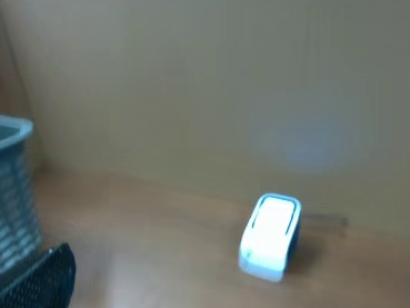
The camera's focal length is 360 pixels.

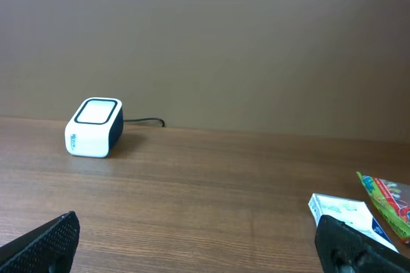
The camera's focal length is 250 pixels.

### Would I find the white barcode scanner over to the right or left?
left

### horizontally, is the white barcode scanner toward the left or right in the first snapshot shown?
right

